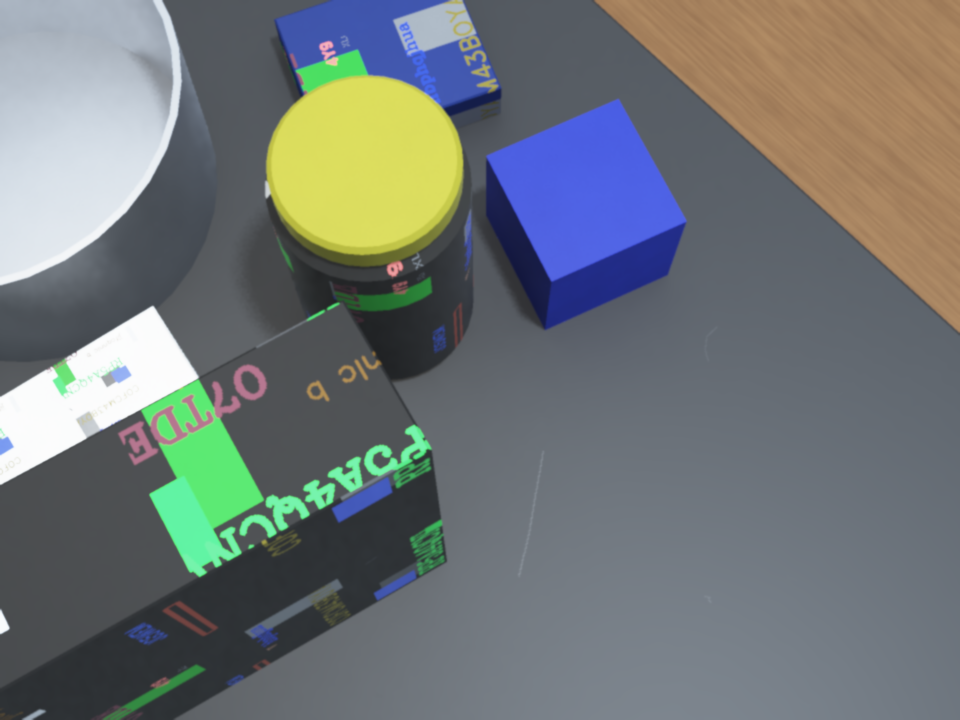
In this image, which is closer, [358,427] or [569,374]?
[358,427]

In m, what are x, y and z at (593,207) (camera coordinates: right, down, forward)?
(0.046, -0.062, 0.580)

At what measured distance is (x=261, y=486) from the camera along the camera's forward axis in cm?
40.6

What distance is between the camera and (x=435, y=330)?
57.5cm

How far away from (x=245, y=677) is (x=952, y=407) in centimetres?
32.2

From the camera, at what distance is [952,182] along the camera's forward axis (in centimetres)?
149.4

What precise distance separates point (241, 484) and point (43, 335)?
8.84 inches

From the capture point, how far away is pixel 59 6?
0.65m

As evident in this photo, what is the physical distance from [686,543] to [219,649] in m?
0.21

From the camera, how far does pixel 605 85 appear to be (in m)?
0.67

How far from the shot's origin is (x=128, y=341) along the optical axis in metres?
0.55

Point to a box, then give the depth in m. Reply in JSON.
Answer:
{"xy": [395, 49], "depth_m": 0.642}

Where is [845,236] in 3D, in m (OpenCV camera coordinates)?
(0.165, -0.056, 0.642)

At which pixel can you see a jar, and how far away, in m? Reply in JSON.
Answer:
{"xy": [377, 215], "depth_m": 0.486}

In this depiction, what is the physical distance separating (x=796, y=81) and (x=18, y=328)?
1123 mm

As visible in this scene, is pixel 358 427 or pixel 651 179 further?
pixel 651 179

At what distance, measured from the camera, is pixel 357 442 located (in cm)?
41.0

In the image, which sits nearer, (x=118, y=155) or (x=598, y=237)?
(x=598, y=237)

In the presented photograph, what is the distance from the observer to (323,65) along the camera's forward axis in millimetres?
639
